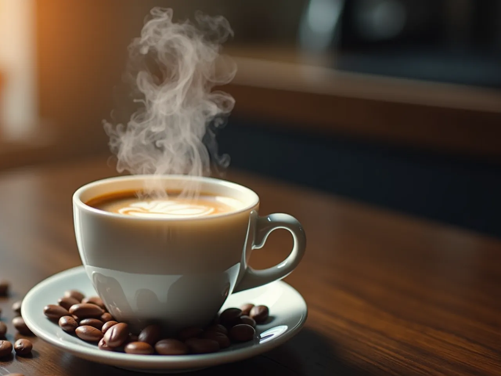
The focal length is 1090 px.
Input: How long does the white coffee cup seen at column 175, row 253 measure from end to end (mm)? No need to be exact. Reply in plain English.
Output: close to 108 millimeters
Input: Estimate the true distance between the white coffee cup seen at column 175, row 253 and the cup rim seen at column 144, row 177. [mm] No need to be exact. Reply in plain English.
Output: About 80 millimeters apart.
